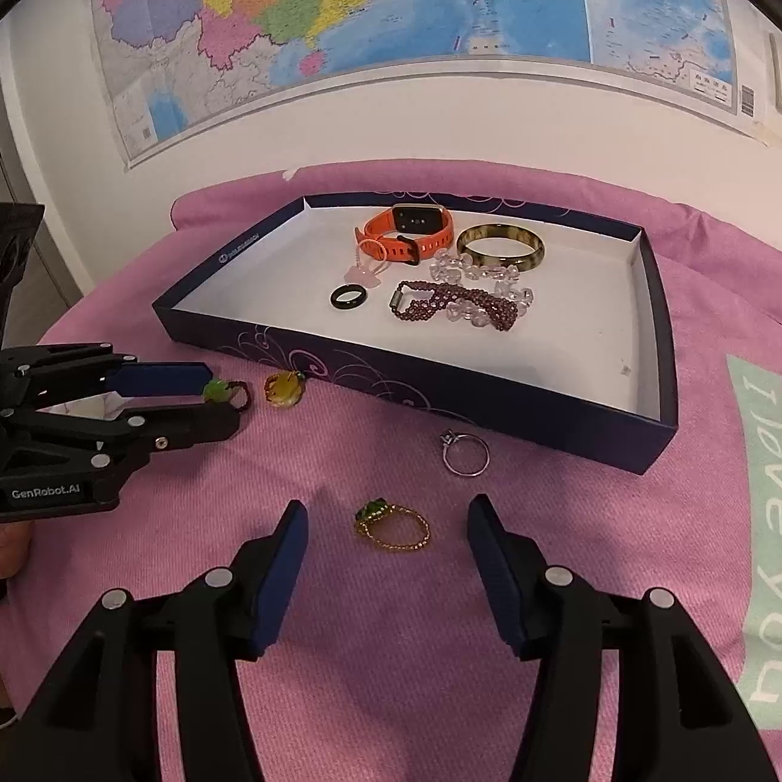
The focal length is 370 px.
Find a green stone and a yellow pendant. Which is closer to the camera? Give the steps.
Green stone: pixel (394, 523), depth ≈ 12.7 cm
Yellow pendant: pixel (283, 387), depth ≈ 17.0 cm
Comparison: 12.7 < 17.0
Answer: green stone
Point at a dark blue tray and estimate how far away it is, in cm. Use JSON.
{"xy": [444, 384], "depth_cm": 13.7}
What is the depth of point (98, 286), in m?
0.369
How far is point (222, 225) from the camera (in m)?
0.420
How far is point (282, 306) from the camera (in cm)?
22.9
